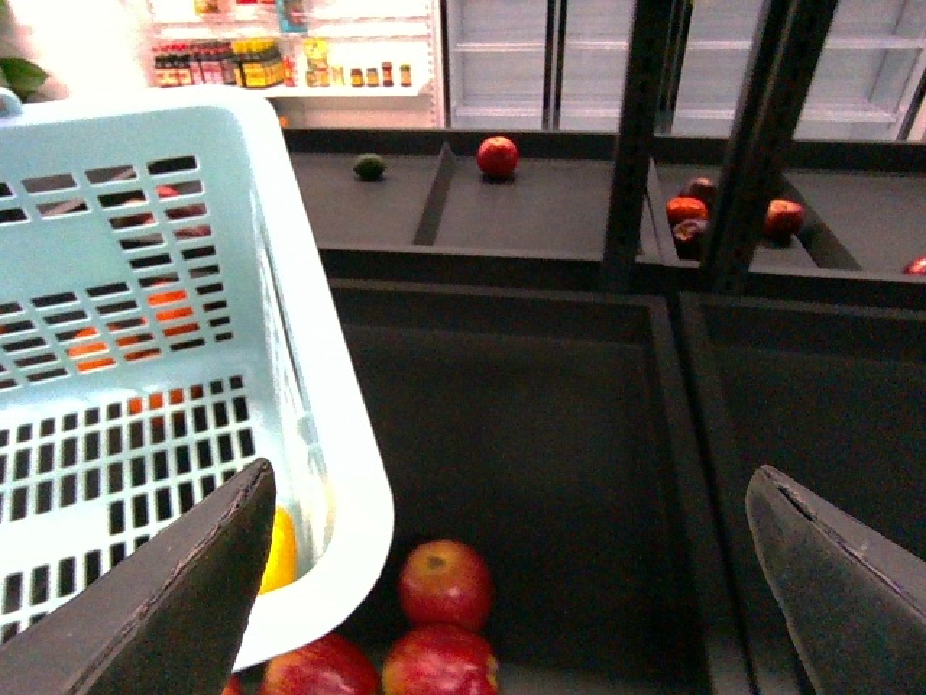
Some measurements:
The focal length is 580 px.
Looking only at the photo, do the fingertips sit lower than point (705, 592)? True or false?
false
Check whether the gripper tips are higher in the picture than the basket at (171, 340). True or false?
false
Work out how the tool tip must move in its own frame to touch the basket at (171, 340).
210 mm left; 120 mm down; 270 mm forward
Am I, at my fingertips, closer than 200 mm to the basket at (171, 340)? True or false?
false
